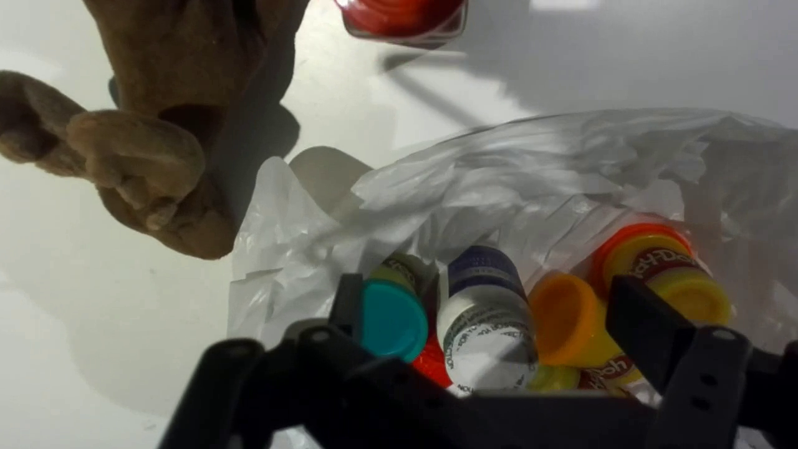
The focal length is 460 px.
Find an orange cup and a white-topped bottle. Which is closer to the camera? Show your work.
Orange cup: at (560, 318), depth: about 23.9 cm
White-topped bottle: at (489, 348), depth: about 19.2 cm
Depths: 19.2 < 23.9
Answer: white-topped bottle
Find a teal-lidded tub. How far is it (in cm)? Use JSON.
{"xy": [393, 321], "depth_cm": 22.9}
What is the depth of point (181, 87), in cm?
18.7
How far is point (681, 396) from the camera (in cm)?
8.6
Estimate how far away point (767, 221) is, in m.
0.21
